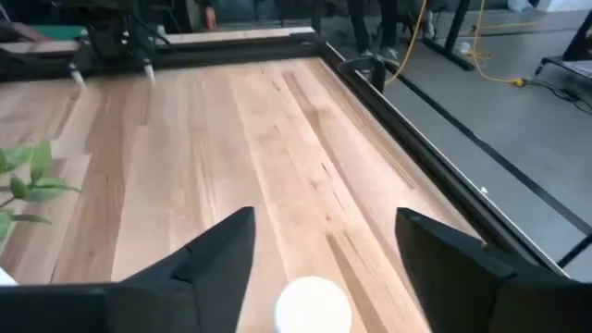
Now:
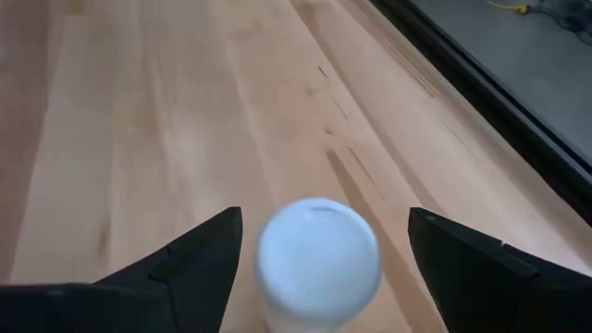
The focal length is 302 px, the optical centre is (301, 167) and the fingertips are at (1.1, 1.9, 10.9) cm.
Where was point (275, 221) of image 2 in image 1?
[285, 290]
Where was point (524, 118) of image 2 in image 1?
[484, 210]
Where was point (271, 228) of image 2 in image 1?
[283, 294]
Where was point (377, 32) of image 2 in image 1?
[369, 133]
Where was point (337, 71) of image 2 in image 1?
[336, 167]
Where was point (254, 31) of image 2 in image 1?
[273, 134]
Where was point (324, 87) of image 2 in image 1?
[325, 181]
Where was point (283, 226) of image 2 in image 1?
[291, 292]
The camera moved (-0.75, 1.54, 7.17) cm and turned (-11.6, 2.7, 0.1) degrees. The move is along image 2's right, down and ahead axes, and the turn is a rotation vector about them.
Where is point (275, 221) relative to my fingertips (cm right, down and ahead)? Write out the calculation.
Same point in image 1: (285, 290)
Lens distortion: small
Without the rotation = (285, 290) rotated by (11.6, -2.7, -0.1) degrees = (272, 224)
Disparity in x = 272 − 275 = -3 px, too small to triangulate
Depth by eye ≈ 9.3 cm
Right of the camera = (x − centre x) × depth ÷ focal length = (275 − 301) × 9.3 ÷ 302 = -0.8 cm
Down from the camera = (y − centre y) × depth ÷ focal length = (221 − 167) × 9.3 ÷ 302 = 1.7 cm
From the fingertips = (right, down, depth) − fingertips = (-0.8, 1.7, 9.3) − (1.1, 1.9, 10.9) = (-1.9, -0.2, -1.6) cm
Is that point where the fingertips would close? yes
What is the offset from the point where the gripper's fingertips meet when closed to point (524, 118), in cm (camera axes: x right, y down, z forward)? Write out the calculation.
Same point in image 1: (484, 210)
Lens distortion: small
Without the rotation = (484, 210) rotated by (11.6, -2.7, -0.1) degrees = (464, 148)
Disparity in x = 464 − 524 = -60 px
Pixels from centre = 464 − 301 = 163 px
Depth = (focal length × move right − pixels from centre × move ahead) ÷ disparity = (302 × (-0.75) − 163 × 7.17) ÷ (-60) = (-226.5 − 1168.71) ÷ (-60) = -1395.21 ÷ (-60) = 23.3 cm
Right of the camera ≈ 17.5 cm
Down from the camera ≈ -3.8 cm
From the fingertips = (right, down, depth) − fingertips = (17.5, -3.8, 23.3) − (1.1, 1.9, 10.9) = (16.4, -5.7, 12.4) cm
Is that point where the fingertips would close? no
